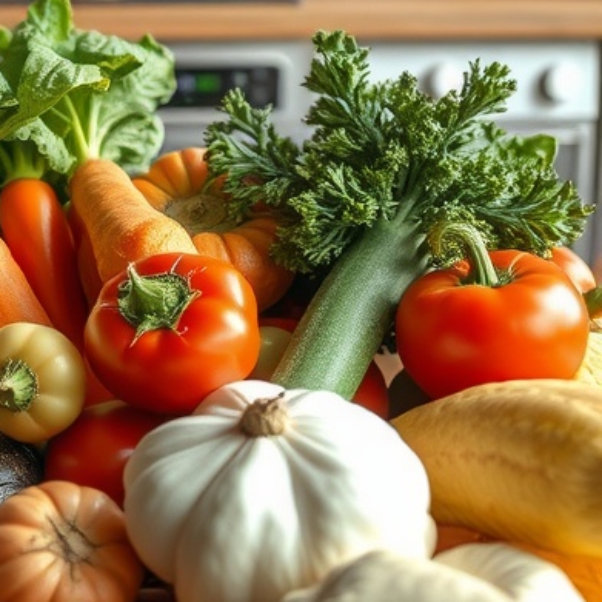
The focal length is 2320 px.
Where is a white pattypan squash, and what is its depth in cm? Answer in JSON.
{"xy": [270, 501], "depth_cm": 113.2}
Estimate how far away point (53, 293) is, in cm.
150.8
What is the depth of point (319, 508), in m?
1.13
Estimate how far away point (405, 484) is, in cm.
115.5
